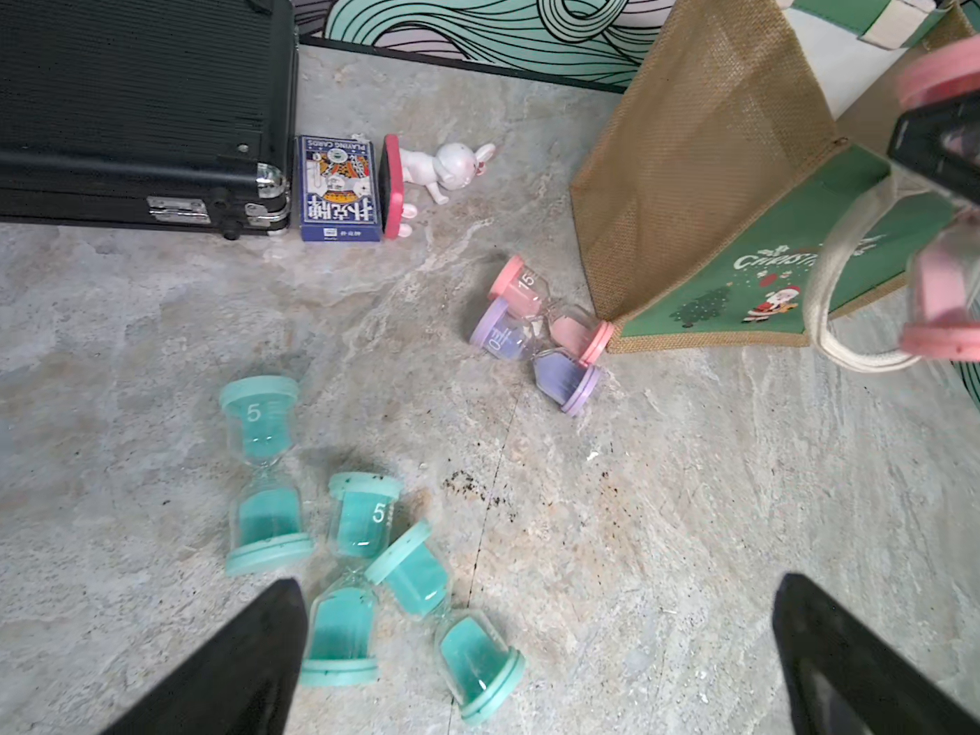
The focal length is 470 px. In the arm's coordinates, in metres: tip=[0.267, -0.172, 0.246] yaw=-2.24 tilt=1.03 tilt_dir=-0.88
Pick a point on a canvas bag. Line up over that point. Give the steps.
Canvas bag: at (697, 135)
Where the gripper would land: (416, 605)
Offset right in the picture ≈ 0.141 m
Offset up in the picture ≈ 0.262 m
Picture right, in the arm's axes = (cos(yaw), sin(yaw)) = (cos(-2.24), sin(-2.24)) = (-0.620, -0.784)
Picture up, in the arm's axes = (-sin(yaw), cos(yaw)) = (0.784, -0.620)
Move = offset right * picture right + offset up * picture up = 0.141 * (-0.620, -0.784) + 0.262 * (0.784, -0.620) = (0.118, -0.273) m
Goal = tip + move = (0.267, -0.172) + (0.118, -0.273) = (0.385, -0.445) m
Length of the move = sqrt(0.118^2 + (-0.273)^2) = 0.297 m
Lined up before the move (within 0.02 m)? 0.297 >= 0.02, so no
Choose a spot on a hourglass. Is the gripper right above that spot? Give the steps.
Hourglass: at (976, 292)
Where the gripper would land: (416, 605)
Offset right in the picture ≈ 0.156 m
Offset up in the picture ≈ 0.088 m
Picture right, in the arm's axes = (cos(yaw), sin(yaw)) = (cos(-2.24), sin(-2.24)) = (-0.620, -0.784)
Picture up, in the arm's axes = (-sin(yaw), cos(yaw)) = (0.784, -0.620)
Move = offset right * picture right + offset up * picture up = 0.156 * (-0.620, -0.784) + 0.088 * (0.784, -0.620) = (-0.028, -0.177) m
Goal = tip + move = (0.267, -0.172) + (-0.028, -0.177) = (0.239, -0.349) m
Length of the move = sqrt((-0.028)^2 + (-0.177)^2) = 0.179 m
Lined up (within 0.02 m)? 0.179 >= 0.02, so no
